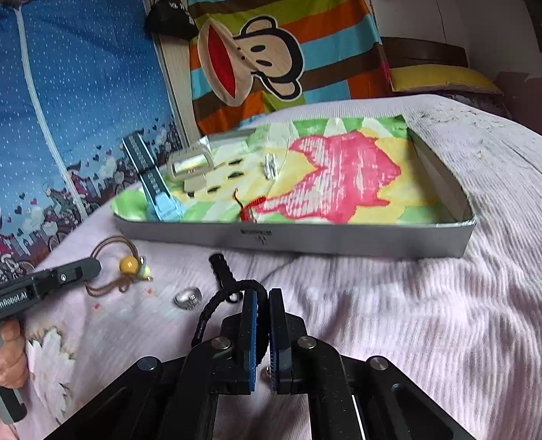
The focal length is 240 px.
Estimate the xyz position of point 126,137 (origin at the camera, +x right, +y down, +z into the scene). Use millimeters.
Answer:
(-148, -89, 204)

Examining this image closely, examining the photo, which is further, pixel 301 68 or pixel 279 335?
pixel 301 68

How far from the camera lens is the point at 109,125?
30.02 inches

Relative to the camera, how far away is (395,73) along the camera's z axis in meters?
0.989

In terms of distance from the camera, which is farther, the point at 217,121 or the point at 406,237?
the point at 217,121

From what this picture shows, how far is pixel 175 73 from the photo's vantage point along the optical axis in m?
1.164

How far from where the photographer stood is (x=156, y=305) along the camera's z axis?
149mm

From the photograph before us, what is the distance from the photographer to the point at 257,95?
123.5 centimetres

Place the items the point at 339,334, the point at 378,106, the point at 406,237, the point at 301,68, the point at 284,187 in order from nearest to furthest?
the point at 339,334 < the point at 406,237 < the point at 284,187 < the point at 378,106 < the point at 301,68

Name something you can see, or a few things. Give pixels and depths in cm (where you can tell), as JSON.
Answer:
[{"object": "black cord bracelet", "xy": [213, 307]}, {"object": "beige watch", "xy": [189, 166], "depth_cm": 30.2}, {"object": "silver ring", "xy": [187, 296]}]

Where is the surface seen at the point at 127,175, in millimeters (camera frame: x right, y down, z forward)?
(-608, -201, 872)

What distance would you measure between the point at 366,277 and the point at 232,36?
1657 mm

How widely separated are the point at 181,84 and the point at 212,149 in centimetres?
117.7

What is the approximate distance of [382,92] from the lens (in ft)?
3.552

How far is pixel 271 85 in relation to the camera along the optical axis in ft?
4.159

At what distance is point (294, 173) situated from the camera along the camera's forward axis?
28.3 centimetres

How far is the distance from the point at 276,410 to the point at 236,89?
4.792ft

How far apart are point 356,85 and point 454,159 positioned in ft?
4.040
